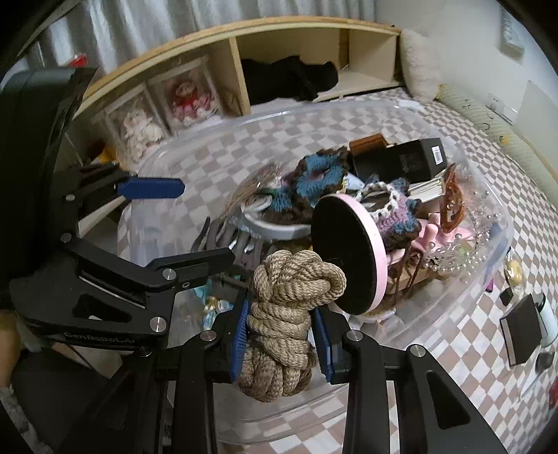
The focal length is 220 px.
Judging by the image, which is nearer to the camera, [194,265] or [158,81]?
[194,265]

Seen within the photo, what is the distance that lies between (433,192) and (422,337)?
22.2 centimetres

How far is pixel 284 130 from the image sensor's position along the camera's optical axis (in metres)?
0.51

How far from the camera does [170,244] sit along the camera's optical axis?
1.203 feet

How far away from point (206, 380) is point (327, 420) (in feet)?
0.87

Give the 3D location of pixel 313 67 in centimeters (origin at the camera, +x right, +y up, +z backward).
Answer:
(10.9, 58.2, -54.9)

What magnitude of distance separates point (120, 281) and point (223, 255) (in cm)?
6.3

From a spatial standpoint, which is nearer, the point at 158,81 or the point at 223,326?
the point at 223,326

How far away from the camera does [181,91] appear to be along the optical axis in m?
0.46

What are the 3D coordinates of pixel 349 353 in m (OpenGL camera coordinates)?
(0.026, -0.043, -0.071)

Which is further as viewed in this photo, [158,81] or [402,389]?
[158,81]

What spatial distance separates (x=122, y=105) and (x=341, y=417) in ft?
2.50

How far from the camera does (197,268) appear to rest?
11.1 centimetres

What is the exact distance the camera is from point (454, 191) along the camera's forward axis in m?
0.17

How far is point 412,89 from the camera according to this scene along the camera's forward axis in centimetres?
62.0

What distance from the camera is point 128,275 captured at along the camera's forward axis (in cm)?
7.8

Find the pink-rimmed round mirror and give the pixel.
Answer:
(346,254)

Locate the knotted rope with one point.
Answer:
(286, 314)

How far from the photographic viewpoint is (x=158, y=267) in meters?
0.09
